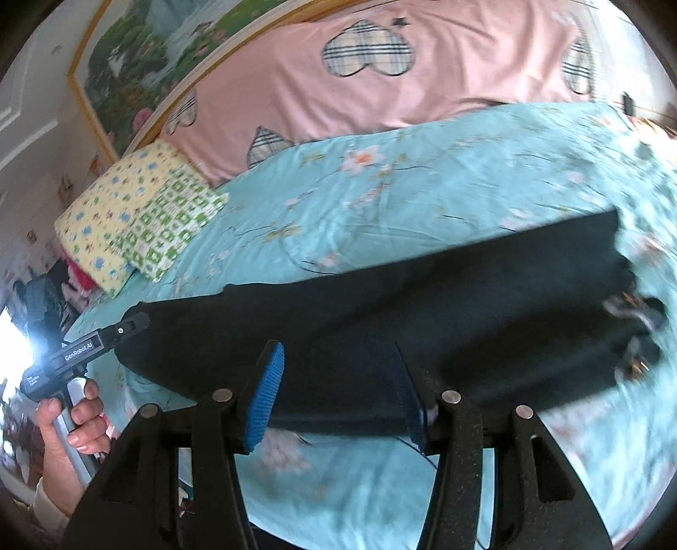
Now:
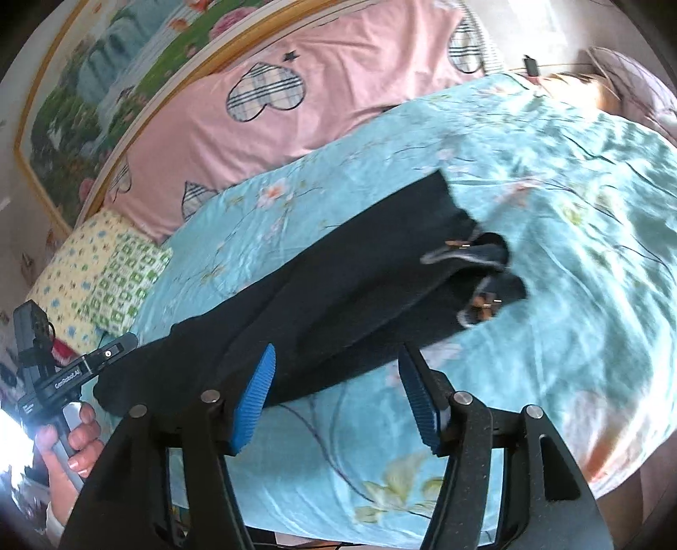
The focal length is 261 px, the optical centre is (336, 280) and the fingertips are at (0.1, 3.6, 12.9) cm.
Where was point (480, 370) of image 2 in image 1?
[619, 431]
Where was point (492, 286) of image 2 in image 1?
[640, 348]
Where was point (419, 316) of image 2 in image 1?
[588, 366]
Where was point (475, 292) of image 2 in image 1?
[627, 351]
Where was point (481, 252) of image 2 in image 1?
[652, 318]
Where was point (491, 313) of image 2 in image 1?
[636, 376]
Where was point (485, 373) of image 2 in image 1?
[621, 435]
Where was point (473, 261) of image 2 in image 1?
[647, 325]
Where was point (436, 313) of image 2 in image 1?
[599, 365]
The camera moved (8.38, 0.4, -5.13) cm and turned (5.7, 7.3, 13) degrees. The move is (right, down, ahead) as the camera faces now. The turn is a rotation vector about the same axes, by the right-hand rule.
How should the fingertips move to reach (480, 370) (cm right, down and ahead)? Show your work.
Same point in image 1: (619, 431)
Lens distortion: too large to triangulate
Depth by eye ~ 11.7 cm
Right of the camera ~ 7.6 cm
Down from the camera ~ 4.8 cm
From the fingertips = (right, down, depth) - fingertips = (7.6, 4.8, 11.7) - (0.1, 3.6, 12.9) = (7.5, 1.2, -1.2) cm
Between the fingers? no
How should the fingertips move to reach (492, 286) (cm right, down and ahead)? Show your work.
Same point in image 1: (640, 348)
Lens distortion: too large to triangulate
Depth by eye ~ 13.4 cm
Right of the camera ~ 9.2 cm
Down from the camera ~ 0.4 cm
From the fingertips = (right, down, depth) - fingertips = (9.2, 0.4, 13.4) - (0.1, 3.6, 12.9) = (9.1, -3.2, 0.5) cm
Between the fingers? no
